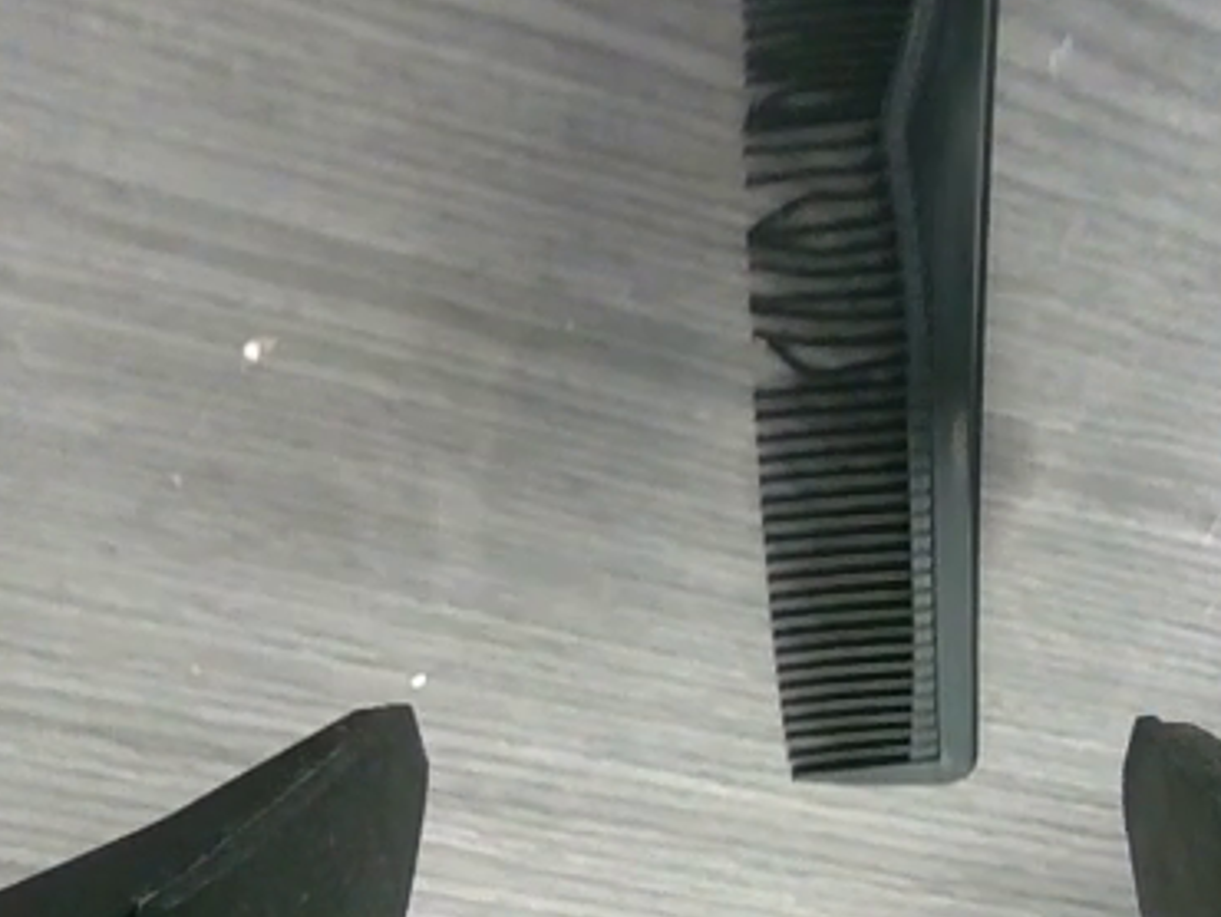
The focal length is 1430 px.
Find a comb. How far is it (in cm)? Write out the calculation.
Pixel: (872, 272)
Opposite edges: (750, 280), (985, 280)
Apparent size = 985 − 750 = 235 px
Real size ≈ 2.5 cm
Distance from the camera = focal length × real size ÷ apparent size = 1430 × 2.5 ÷ 235 = 15.2 cm
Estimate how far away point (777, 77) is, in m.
0.140
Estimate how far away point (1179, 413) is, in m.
0.166
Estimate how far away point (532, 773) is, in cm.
18.4
